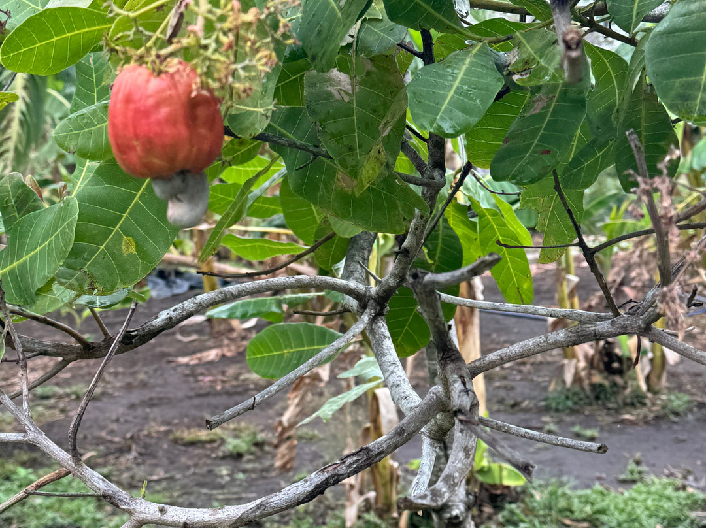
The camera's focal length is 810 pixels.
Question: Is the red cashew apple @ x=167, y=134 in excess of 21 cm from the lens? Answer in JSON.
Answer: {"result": true}

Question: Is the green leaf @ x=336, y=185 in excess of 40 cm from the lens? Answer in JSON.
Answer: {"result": true}

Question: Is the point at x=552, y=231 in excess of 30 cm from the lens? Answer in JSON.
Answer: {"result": true}

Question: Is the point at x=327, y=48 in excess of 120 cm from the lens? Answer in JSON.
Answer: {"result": false}

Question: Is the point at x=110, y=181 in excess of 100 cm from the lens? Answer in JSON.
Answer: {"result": false}

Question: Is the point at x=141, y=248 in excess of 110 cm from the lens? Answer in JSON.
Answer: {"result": false}

